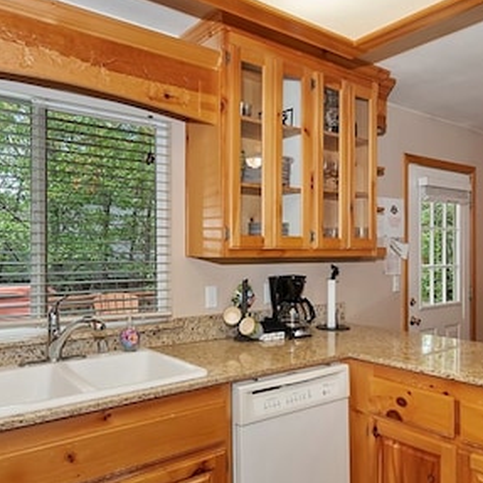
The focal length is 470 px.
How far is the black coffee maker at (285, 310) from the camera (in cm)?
255.3
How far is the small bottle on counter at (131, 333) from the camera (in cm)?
201.2
